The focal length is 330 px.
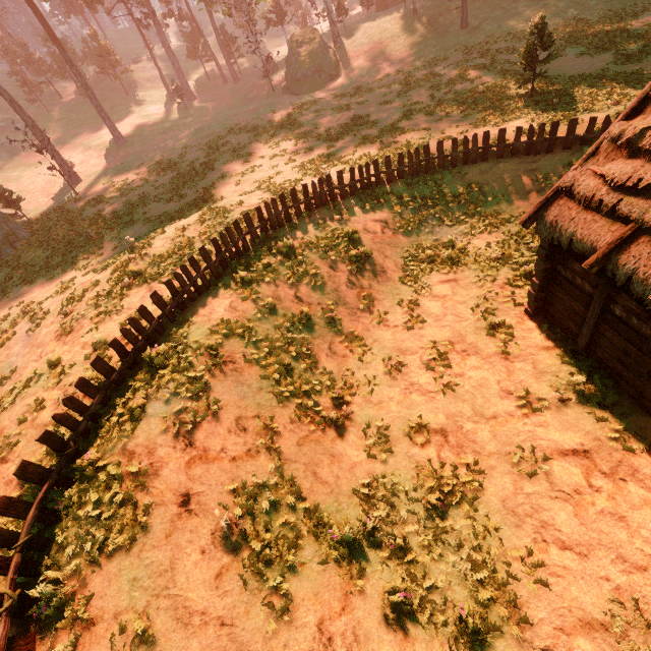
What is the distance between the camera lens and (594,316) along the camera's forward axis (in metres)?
7.81

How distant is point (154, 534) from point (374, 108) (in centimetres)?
3005

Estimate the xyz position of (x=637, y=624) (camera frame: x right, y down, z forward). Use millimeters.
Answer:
(5152, 4933, 5379)

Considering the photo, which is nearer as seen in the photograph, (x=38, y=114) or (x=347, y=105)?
(x=347, y=105)

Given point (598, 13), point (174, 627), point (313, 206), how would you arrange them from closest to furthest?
1. point (174, 627)
2. point (313, 206)
3. point (598, 13)

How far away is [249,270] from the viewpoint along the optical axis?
1231cm

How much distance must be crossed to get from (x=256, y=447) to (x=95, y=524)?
329 cm

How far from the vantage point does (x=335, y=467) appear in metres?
8.28

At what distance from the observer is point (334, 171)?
60.0ft

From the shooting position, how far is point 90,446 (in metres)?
7.36

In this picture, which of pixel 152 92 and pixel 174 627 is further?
pixel 152 92

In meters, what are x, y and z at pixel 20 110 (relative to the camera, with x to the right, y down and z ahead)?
(-27.92, -19.71, 29.83)

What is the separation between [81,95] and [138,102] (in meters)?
8.55

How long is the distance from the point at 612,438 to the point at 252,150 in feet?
92.3

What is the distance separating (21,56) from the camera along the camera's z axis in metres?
59.3

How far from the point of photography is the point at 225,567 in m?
5.91

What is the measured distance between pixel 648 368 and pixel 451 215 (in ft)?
32.0

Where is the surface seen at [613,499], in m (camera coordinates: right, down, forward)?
(5.80, 3.51, 6.55)

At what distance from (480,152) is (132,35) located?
336ft

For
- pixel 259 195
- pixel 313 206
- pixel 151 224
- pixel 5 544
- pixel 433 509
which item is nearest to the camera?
pixel 5 544

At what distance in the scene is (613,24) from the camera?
22016 millimetres

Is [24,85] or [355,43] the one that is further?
[24,85]

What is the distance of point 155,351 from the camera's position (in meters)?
8.99
